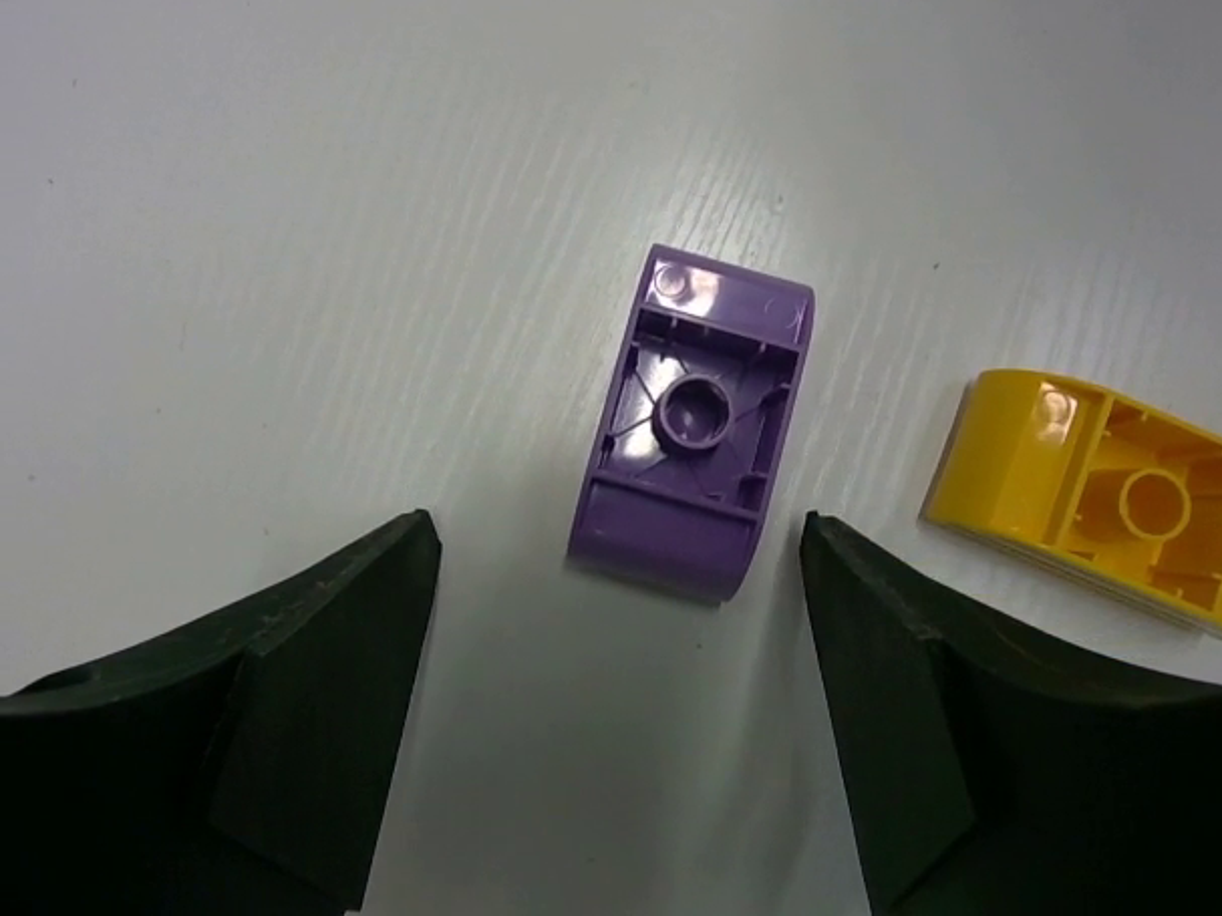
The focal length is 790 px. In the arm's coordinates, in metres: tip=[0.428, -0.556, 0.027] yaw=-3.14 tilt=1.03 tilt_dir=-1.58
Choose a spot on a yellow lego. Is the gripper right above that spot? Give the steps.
Yellow lego: pixel (1072, 474)
Going straight down, the gripper lands at: (616, 531)
Offset right in the image ≈ 0.080 m
Offset up in the image ≈ 0.009 m
Image right, in the arm's axes = (cos(yaw), sin(yaw)) = (cos(-3.14), sin(-3.14)) = (-1.000, -0.002)
Image up, in the arm's axes = (-sin(yaw), cos(yaw)) = (0.002, -1.000)
Move = offset right · image right + offset up · image up = 0.080 · (-1.000, -0.002) + 0.009 · (0.002, -1.000) = (-0.080, -0.009) m
Goal = tip + move = (0.428, -0.556) + (-0.080, -0.009) = (0.348, -0.565) m
Distance to move = √((-0.080)² + (-0.009)²) = 0.081 m
Lined up (within 0.02 m)? 0.081 ≥ 0.02, so no
